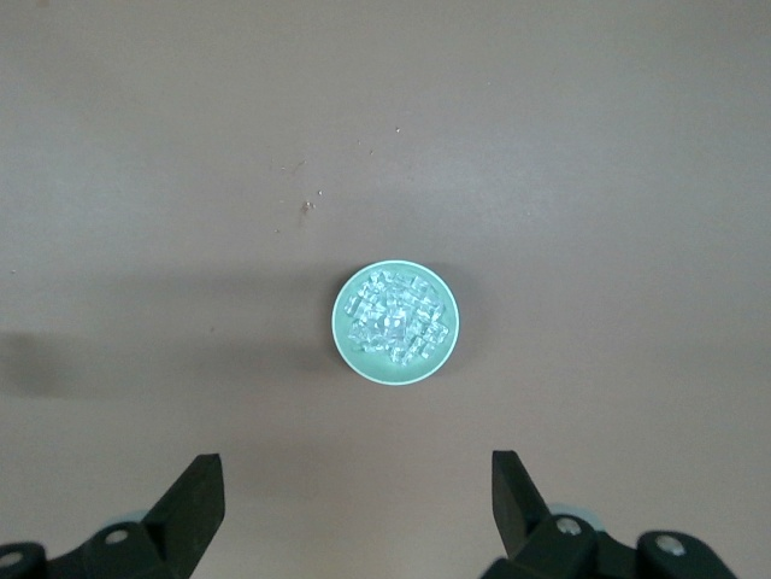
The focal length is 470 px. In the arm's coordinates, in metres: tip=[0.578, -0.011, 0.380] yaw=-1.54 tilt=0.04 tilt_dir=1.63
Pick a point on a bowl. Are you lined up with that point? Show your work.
Bowl: at (395, 323)
Spot straight below the gripper: (389, 307)
Gap right in the picture ≈ 0.006 m
Gap up in the picture ≈ -0.017 m
Picture right, in the arm's axes = (cos(yaw), sin(yaw)) = (cos(-1.54), sin(-1.54)) = (0.031, -1.000)
Picture up, in the arm's axes = (-sin(yaw), cos(yaw)) = (1.000, 0.031)
Move = gap right × picture right + gap up × picture up = 0.006 × (0.031, -1.000) + (-0.017) × (1.000, 0.031) = (-0.017, -0.007) m
New position = tip + move = (0.578, -0.011) + (-0.017, -0.007) = (0.561, -0.018) m
Length of the move = √((-0.017)² + (-0.007)²) = 0.018 m
Lined up (within 0.02 m)? 0.018 < 0.02, so yes
